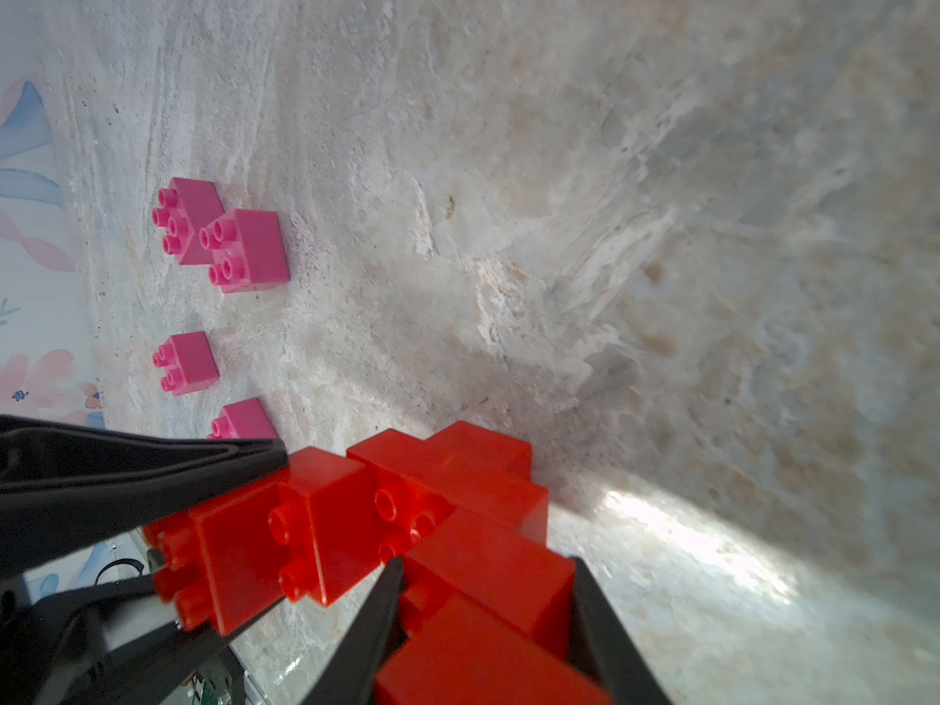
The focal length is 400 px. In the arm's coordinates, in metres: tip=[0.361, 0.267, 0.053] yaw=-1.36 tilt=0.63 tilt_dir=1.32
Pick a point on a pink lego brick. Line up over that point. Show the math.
Pink lego brick: pixel (189, 209)
Going straight down, the gripper lands at: (567, 500)
Offset right in the picture ≈ -0.209 m
Offset up in the picture ≈ 0.095 m
Picture right, in the arm's axes = (cos(yaw), sin(yaw)) = (cos(-1.36), sin(-1.36)) = (0.209, -0.978)
Picture up, in the arm's axes = (-sin(yaw), cos(yaw)) = (0.978, 0.209)
Move = offset right * picture right + offset up * picture up = -0.209 * (0.209, -0.978) + 0.095 * (0.978, 0.209) = (0.049, 0.224) m
New position = tip + move = (0.361, 0.267) + (0.049, 0.224) = (0.410, 0.491) m
Length of the move = sqrt(0.049^2 + 0.224^2) = 0.229 m
Lined up before moving (within 0.02 m)? 0.229 >= 0.02, so no
